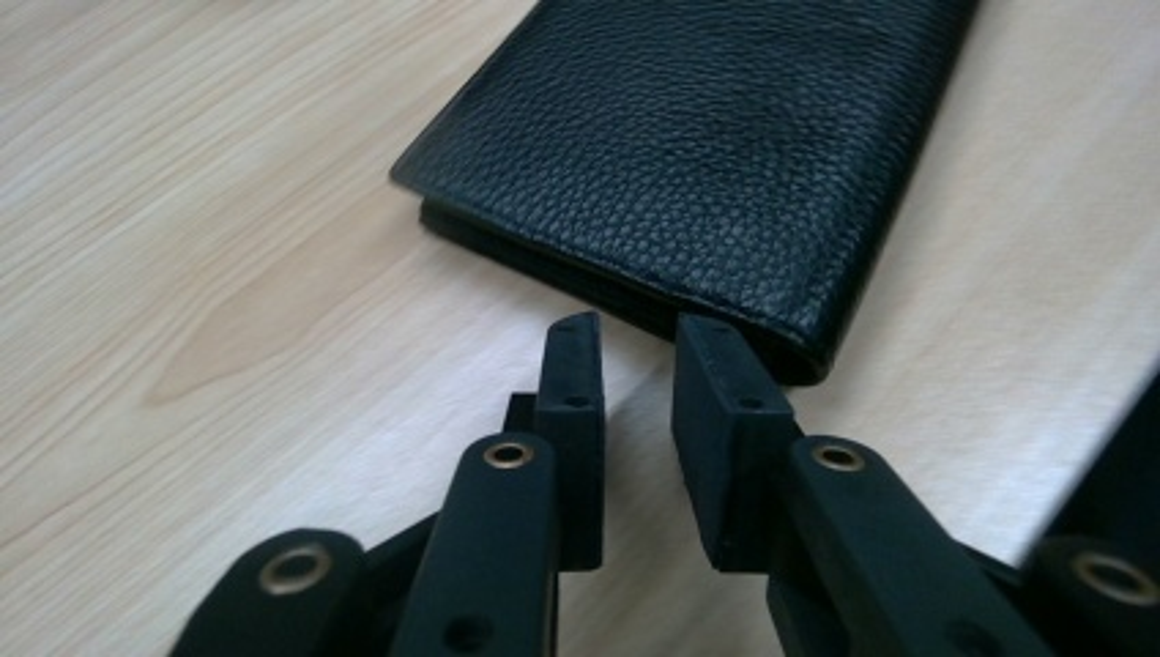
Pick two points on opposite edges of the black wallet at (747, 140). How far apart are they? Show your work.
Real size ≈ 10.2 cm
Opposite edges: (505, 43), (899, 201)
Size in pixels = √((899 − 505)² + (201 − 43)²) = 424 px
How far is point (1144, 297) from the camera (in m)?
0.115
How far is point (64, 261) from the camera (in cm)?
14.9
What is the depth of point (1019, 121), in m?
0.138
